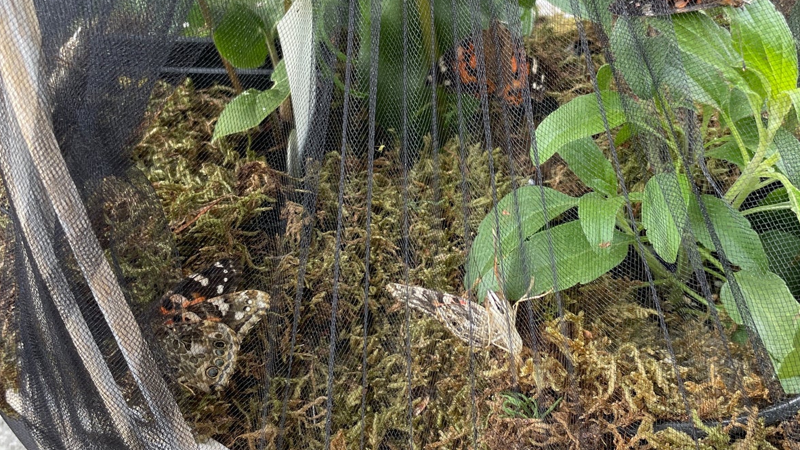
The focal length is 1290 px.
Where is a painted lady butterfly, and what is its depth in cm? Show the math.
Location: (209, 326)
Opposite edges: (188, 389), (230, 262)
Size in pixels = √((230 − 188)² + (389 − 262)²) = 134 px
Real size ≈ 4.0 cm
Depth = focal length × real size / size in pixels = 1290 × 4.0 / 134 = 38.5 cm
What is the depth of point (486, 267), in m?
0.389
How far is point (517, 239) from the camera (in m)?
0.395
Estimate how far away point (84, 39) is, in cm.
37.0
